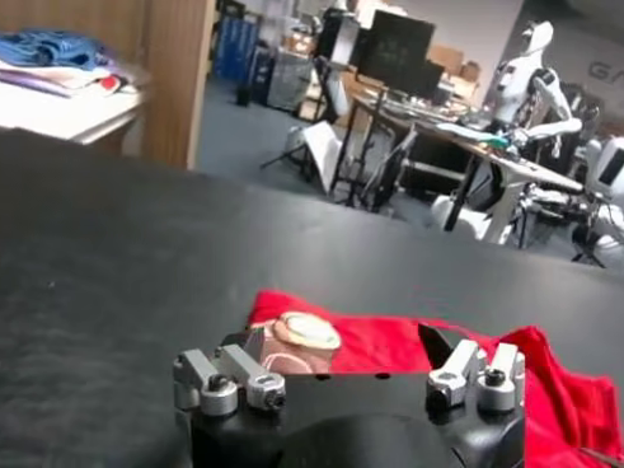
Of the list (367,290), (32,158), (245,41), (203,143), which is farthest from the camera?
(245,41)

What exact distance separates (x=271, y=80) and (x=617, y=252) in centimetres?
530.4

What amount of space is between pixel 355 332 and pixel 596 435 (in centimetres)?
17.5

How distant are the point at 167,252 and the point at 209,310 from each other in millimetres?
85

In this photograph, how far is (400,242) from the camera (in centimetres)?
53.6

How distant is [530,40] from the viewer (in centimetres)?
253.4

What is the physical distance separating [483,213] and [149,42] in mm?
2490

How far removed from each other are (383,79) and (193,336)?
6.723 feet

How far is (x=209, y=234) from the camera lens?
1.366ft

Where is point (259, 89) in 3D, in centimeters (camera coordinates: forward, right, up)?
(654.9, -80.9, 224.5)

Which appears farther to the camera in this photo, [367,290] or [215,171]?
[215,171]

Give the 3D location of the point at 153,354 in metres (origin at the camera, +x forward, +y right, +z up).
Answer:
(0.258, -0.097, -0.073)

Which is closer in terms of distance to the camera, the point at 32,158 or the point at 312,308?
the point at 312,308

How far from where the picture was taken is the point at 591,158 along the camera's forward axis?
1914mm

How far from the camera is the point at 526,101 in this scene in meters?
2.638

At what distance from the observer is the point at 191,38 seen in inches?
35.97

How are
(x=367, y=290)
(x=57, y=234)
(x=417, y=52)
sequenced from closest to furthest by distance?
(x=57, y=234)
(x=367, y=290)
(x=417, y=52)

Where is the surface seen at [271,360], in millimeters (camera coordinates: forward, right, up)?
(246, -24, -74)

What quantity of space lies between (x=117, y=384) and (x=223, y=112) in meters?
5.018

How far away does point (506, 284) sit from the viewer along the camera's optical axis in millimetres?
505

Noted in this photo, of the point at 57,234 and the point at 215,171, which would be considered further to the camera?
the point at 215,171

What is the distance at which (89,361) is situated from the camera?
23.9 cm

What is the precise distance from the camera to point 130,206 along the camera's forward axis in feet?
1.389
